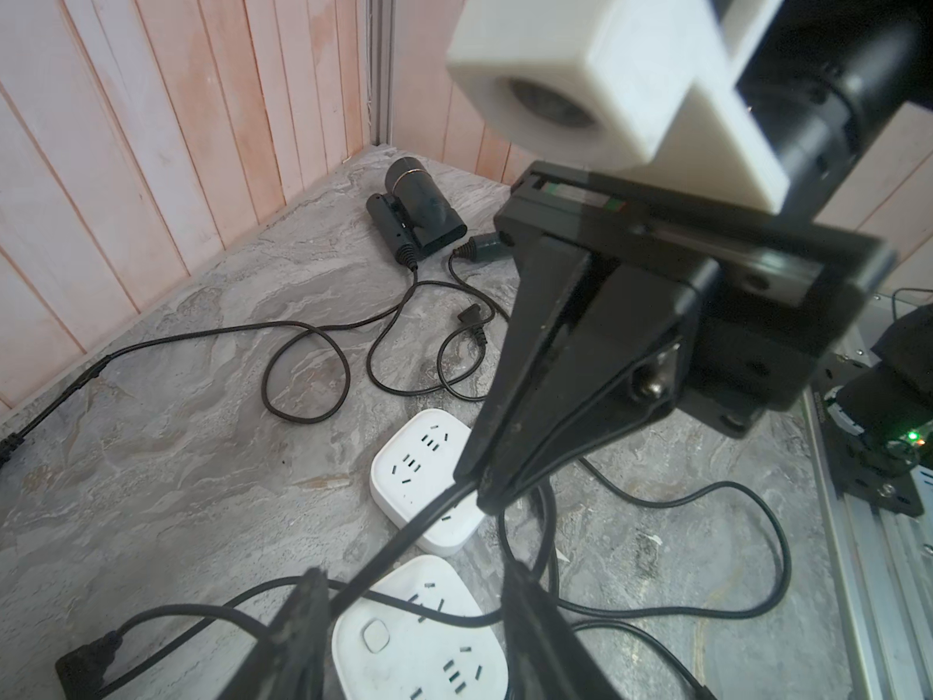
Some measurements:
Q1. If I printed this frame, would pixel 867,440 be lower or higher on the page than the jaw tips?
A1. higher

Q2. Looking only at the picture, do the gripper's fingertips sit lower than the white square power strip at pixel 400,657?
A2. no

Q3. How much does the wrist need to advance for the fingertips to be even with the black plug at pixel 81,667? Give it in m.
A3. 0.080

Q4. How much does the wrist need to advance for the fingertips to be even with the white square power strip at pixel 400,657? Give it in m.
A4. 0.079

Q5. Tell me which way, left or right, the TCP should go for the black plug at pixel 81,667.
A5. left

